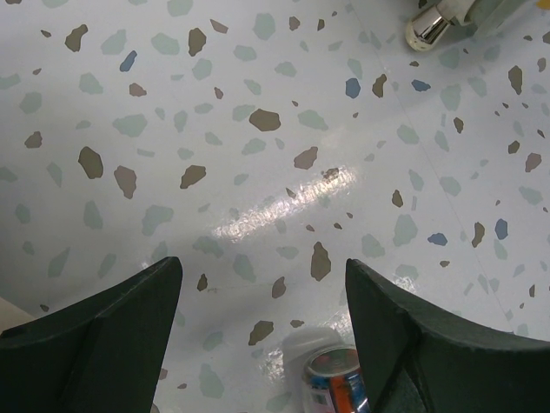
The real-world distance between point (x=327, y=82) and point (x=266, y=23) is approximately 6.0 centimetres.
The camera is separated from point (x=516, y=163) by 26.6 centimetres.
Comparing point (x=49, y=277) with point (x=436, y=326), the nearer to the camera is point (x=436, y=326).
